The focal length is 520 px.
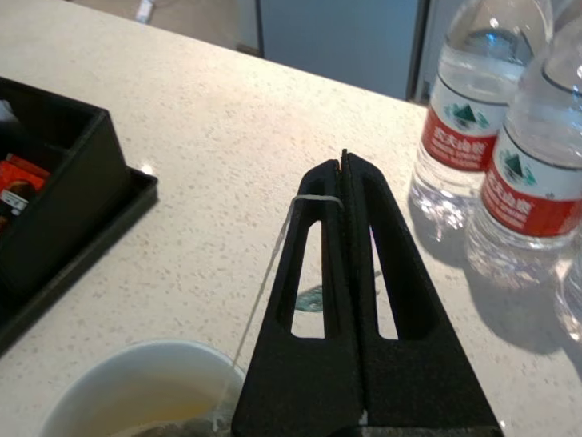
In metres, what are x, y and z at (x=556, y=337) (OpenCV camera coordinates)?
(0.167, 0.075, 0.323)

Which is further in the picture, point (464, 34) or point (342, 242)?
point (464, 34)

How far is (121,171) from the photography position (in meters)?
0.38

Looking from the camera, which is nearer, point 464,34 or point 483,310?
point 464,34

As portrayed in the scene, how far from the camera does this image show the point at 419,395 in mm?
71

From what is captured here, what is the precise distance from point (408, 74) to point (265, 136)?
1.22 meters

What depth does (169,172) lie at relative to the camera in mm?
445

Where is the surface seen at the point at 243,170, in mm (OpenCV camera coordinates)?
(-42, -42, 444)

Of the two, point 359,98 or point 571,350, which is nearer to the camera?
point 571,350

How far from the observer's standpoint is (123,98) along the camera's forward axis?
0.52m

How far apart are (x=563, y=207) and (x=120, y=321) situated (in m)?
0.28

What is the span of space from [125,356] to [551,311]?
26.6 centimetres

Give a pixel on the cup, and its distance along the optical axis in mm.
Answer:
(105, 394), 227 mm

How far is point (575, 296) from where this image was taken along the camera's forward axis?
0.31 meters

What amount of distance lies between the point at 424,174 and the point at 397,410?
0.32m

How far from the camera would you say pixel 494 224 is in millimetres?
319

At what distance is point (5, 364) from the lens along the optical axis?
0.33 m

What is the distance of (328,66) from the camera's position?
1727mm
